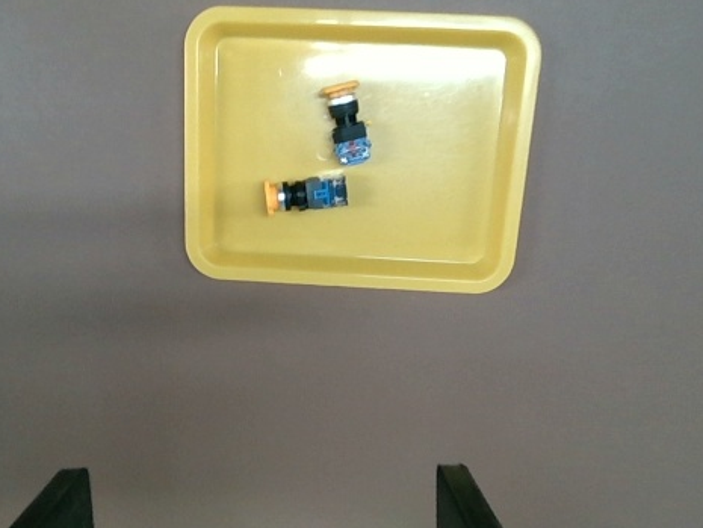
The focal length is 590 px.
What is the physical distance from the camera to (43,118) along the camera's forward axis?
57.7 centimetres

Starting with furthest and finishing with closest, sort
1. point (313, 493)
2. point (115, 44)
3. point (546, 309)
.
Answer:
point (313, 493) → point (546, 309) → point (115, 44)

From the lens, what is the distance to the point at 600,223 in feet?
2.02

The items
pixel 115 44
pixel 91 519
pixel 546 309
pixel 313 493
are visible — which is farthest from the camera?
pixel 313 493

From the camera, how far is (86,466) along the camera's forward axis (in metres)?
0.68

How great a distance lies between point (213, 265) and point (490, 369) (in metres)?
0.32

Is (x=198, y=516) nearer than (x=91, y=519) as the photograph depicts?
No

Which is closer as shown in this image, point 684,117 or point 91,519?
point 91,519

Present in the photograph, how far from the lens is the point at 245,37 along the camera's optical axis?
564 millimetres

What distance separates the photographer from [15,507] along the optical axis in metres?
0.69

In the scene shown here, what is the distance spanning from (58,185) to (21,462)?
34.4cm

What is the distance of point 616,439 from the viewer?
0.68 meters

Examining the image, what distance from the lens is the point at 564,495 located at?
692 millimetres

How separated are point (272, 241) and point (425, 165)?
0.575 ft

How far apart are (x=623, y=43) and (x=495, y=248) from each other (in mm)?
226

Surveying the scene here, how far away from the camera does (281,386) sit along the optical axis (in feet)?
2.14

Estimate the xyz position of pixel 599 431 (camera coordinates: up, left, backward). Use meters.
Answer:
(-0.187, -0.274, -0.673)

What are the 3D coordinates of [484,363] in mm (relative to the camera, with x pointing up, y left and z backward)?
(-108, -143, -650)

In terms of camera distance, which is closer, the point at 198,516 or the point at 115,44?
the point at 115,44

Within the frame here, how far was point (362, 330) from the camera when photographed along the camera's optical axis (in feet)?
2.10

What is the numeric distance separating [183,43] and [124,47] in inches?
2.37

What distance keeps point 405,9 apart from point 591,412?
1.541 feet

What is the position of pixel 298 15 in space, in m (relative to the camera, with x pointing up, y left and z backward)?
(0.231, 0.050, -0.541)
